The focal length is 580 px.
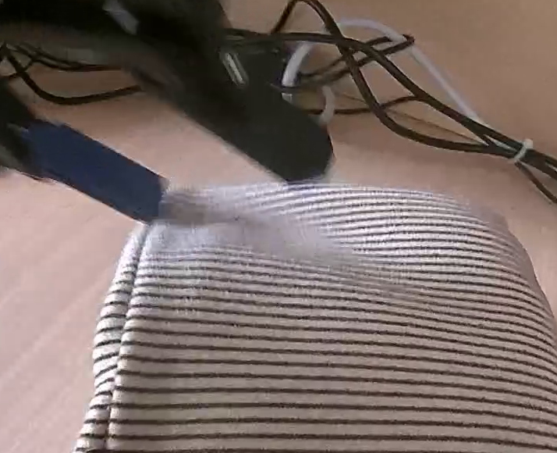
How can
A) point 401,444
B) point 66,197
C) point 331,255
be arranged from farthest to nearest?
1. point 66,197
2. point 331,255
3. point 401,444

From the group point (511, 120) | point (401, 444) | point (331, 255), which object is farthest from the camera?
point (511, 120)

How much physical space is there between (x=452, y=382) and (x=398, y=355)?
0.054 ft

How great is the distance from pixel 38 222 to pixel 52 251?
1.39 inches

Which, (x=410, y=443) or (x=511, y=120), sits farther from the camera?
(x=511, y=120)

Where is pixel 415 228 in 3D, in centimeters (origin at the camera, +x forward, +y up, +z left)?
(19.0, 0.0, -4.5)

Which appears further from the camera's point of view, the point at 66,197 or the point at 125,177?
the point at 66,197

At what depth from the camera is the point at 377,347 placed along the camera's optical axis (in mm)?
153

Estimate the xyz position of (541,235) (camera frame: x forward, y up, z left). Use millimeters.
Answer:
(370, 0, -179)

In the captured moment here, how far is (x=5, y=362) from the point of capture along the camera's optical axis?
0.822 feet

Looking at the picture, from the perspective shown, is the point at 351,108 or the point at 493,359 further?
the point at 351,108

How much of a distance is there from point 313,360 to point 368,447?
2.8cm

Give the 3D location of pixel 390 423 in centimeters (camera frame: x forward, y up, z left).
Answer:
(13.6, -4.9, -2.8)

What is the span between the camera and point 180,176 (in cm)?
39.5

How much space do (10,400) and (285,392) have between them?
0.16 metres

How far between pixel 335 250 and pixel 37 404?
0.498 ft

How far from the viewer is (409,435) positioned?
0.13 meters

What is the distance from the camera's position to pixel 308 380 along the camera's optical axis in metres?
0.14

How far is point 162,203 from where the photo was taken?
0.20 meters

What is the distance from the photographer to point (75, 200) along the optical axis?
14.50 inches

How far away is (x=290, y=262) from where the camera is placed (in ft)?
0.56

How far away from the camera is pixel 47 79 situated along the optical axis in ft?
1.59

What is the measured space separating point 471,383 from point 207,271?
0.263 ft
